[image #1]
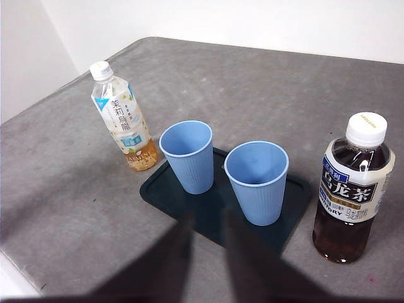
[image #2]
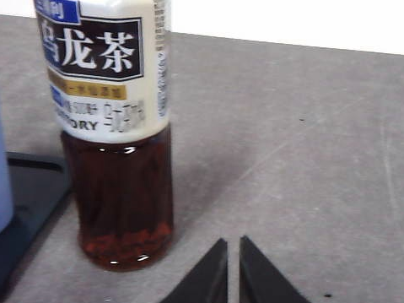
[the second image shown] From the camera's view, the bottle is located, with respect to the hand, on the left.
